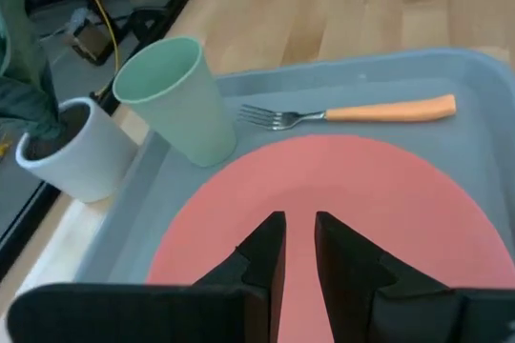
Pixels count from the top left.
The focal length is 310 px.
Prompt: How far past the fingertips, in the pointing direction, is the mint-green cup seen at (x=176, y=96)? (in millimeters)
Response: 151 millimeters forward.

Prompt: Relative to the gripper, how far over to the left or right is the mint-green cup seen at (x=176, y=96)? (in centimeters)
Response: It's 8.3 centimeters left.

